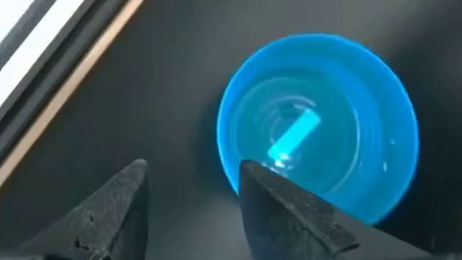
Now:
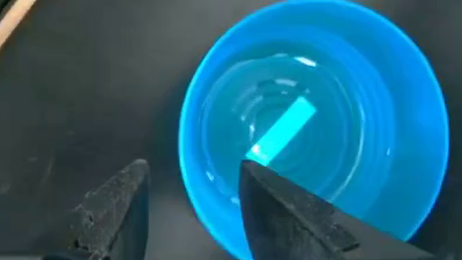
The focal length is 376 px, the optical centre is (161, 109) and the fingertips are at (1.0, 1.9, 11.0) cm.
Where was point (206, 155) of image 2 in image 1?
[237, 156]
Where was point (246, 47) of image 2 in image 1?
[263, 72]
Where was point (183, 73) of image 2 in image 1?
[216, 92]
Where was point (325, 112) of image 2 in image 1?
[328, 121]
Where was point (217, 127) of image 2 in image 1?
[244, 134]
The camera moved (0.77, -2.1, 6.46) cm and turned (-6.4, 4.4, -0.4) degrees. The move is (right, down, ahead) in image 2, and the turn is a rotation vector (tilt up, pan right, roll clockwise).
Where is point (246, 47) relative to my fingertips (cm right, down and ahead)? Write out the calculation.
Same point in image 1: (263, 72)
Lens distortion: small, but the shift is too small to rely on once the turn is undone
Depth: about 17.6 cm
Right of the camera = (x - centre x) * depth / focal length = (246 - 161) * 17.6 / 376 = 4.0 cm
Down from the camera = (y - centre y) * depth / focal length = (47 - 109) * 17.6 / 376 = -2.9 cm
Offset = (right, down, depth) - fingertips = (4.0, -2.9, 17.6) - (1.0, 1.9, 11.0) = (3.0, -4.8, 6.6) cm
Would closing now pinch that exact spot? no
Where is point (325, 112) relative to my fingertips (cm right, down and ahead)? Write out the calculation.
Same point in image 1: (328, 121)
Lens distortion: small
With the camera's turn undone = (328, 121) rotated by (6.4, -4.4, 0.4) degrees = (295, 80)
Parallax in y = 80 - 112 = -32 px
Pixels from centre = 80 - 109 = -29 px
Depth = (focal length * move down - pixels from centre * move ahead) / parallax = (376 * (-2.1) - (-29) * 6.46) / (-32) = (-789.6 - (-187.34)) / (-32) = -602.26 / (-32) = 18.8 cm
Right of the camera = (x - centre x) * depth / focal length = (325 - 161) * 18.8 / 376 = 8.2 cm
Down from the camera = (y - centre y) * depth / focal length = (112 - 109) * 18.8 / 376 = 0.2 cm
Offset = (right, down, depth) - fingertips = (8.2, 0.2, 18.8) - (1.0, 1.9, 11.0) = (7.2, -1.7, 7.8) cm
Would closing now pinch that exact spot? no
